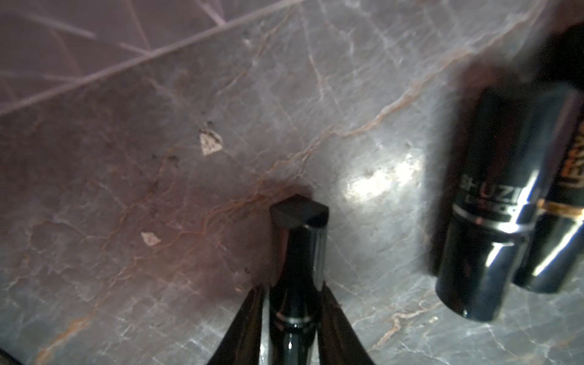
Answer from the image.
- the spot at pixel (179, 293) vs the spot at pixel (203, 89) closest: the spot at pixel (203, 89)
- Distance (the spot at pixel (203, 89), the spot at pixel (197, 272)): 72 mm
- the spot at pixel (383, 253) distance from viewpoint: 88 mm
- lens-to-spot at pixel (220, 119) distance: 70 mm
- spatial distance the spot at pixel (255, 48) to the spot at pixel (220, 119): 24 mm
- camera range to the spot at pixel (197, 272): 91 mm
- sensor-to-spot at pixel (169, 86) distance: 67 mm
